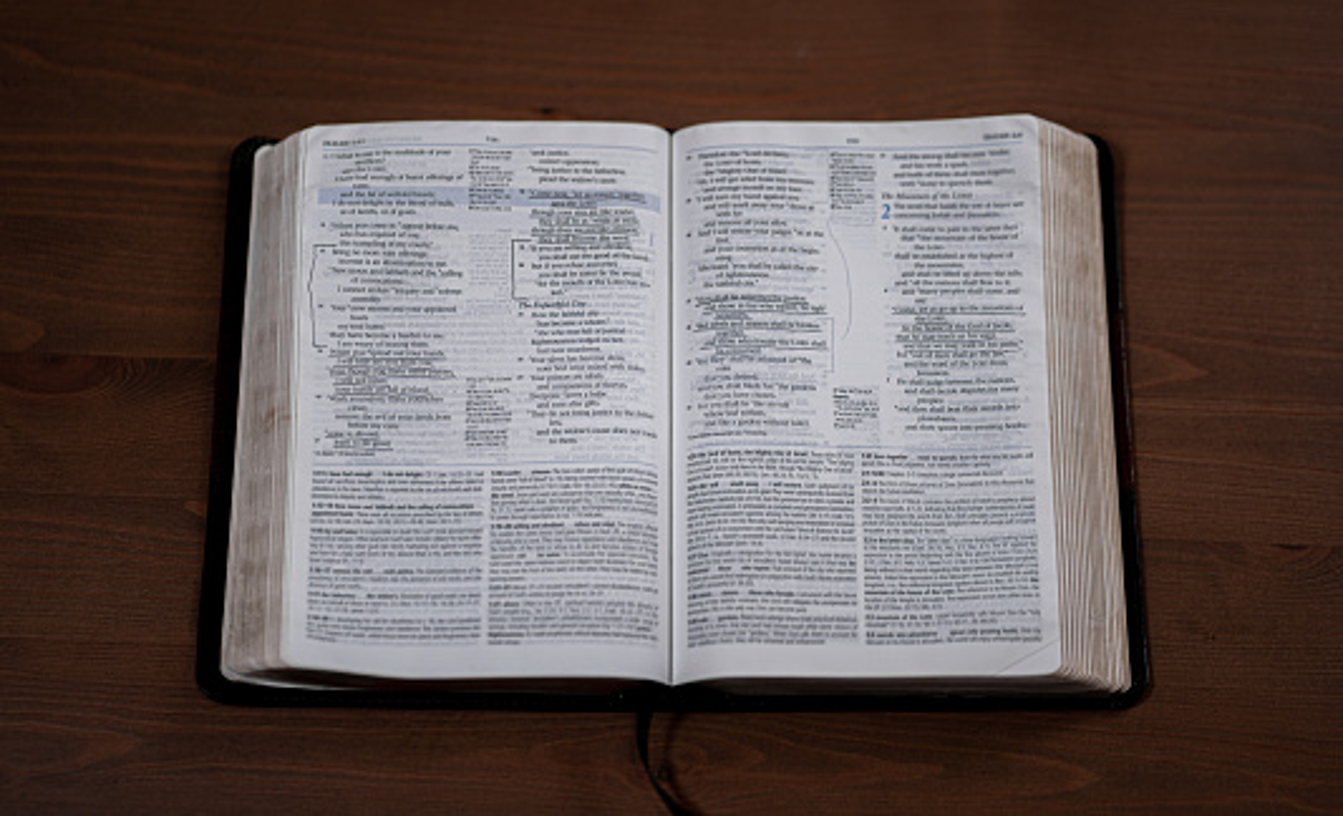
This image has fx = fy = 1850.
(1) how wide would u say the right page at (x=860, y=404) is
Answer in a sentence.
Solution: I'd estimate 14.9cm.
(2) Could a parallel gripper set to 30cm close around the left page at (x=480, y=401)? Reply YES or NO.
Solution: YES
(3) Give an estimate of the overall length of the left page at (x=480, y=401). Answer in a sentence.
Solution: It measures roughly 21.9cm.
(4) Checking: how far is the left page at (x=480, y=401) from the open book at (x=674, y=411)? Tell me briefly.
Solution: About 7.8cm.
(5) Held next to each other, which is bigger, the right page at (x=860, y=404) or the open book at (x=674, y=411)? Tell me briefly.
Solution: Larger one: the open book.
